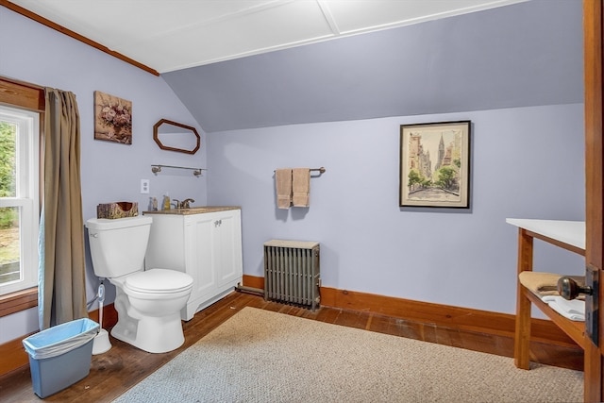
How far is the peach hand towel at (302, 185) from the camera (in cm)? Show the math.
Edge pixels: (301, 167), (300, 207)
Actual size ≈ 35.7 cm
Size in pixels = √((301 − 300)² + (207 − 167)²) = 40 px
Focal length ≈ 290 px
Distance from the camera = focal length × actual size ÷ size in pixels = 290 × 35.7 ÷ 40 = 258.8 cm
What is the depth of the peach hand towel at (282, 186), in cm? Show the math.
Edge pixels: (283, 168), (283, 209)
Actual size ≈ 37.3 cm
Size in pixels = 209 − 168 = 41 px
Distance from the camera = focal length × actual size ÷ size in pixels = 290 × 37.3 ÷ 41 = 263.8 cm
